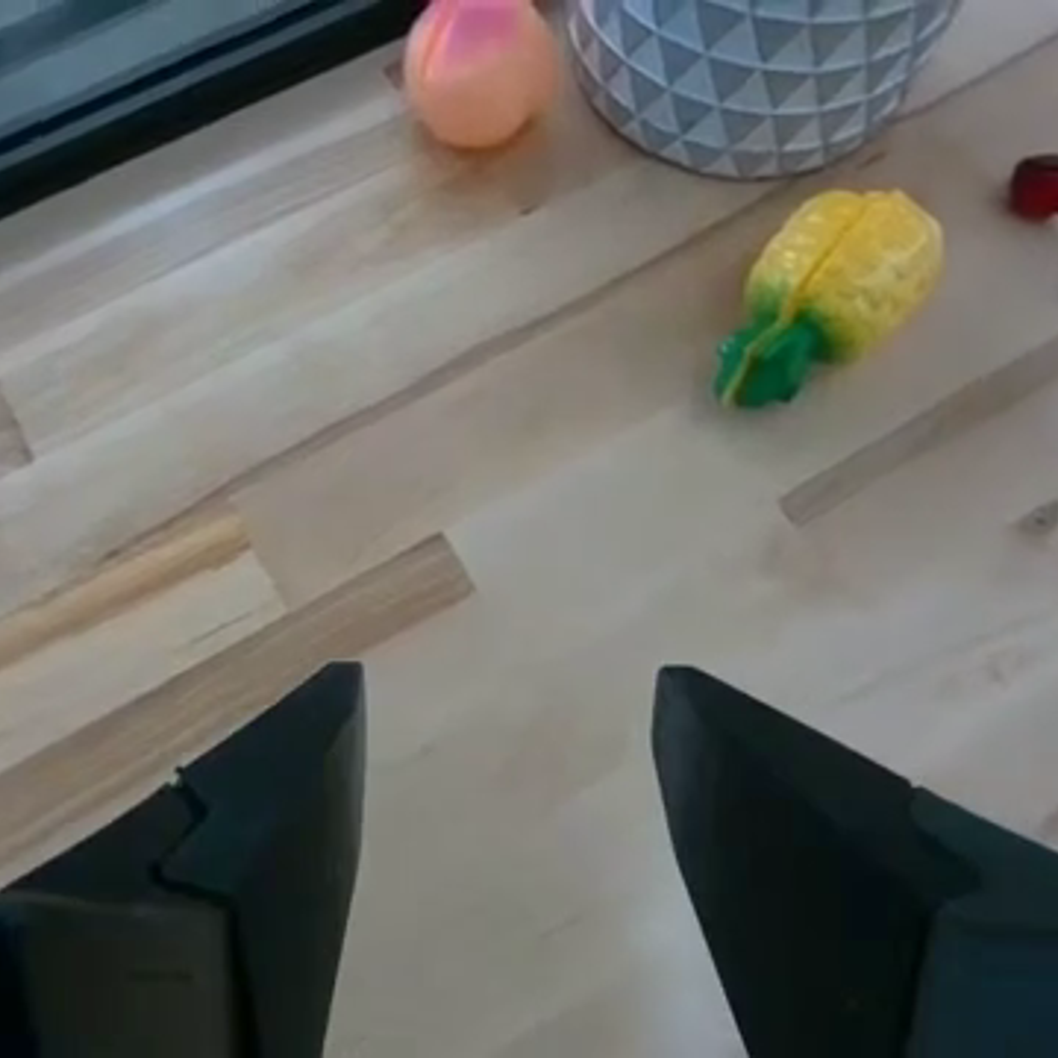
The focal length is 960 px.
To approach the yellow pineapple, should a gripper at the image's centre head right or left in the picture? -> right
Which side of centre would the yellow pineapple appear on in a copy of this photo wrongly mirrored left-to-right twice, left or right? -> right
